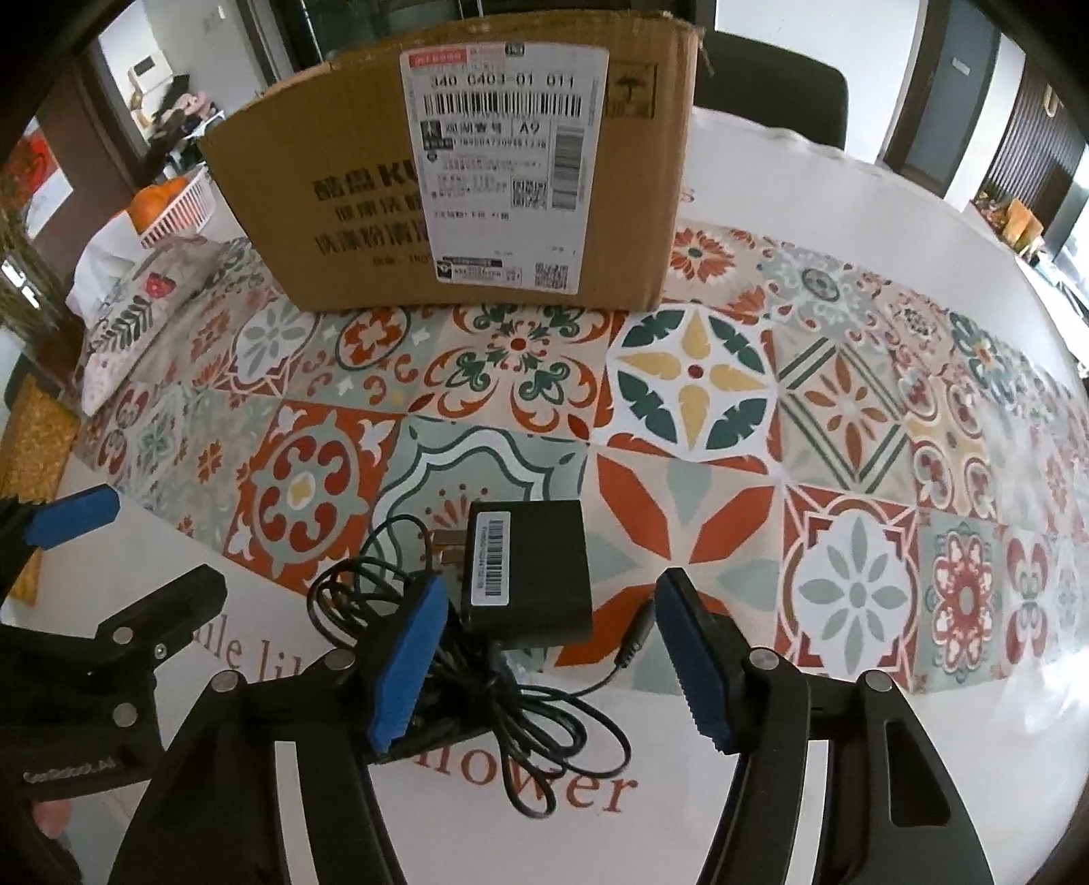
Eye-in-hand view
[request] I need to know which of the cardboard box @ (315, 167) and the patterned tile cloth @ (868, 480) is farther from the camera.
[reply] I'd go with the patterned tile cloth.
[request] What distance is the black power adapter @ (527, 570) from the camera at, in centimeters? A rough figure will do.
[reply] Close to 13 cm.
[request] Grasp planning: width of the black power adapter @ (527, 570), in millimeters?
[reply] I'd put it at 40 mm.
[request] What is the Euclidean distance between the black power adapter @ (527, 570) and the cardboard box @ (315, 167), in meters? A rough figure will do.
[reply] About 0.20 m, straight-line.
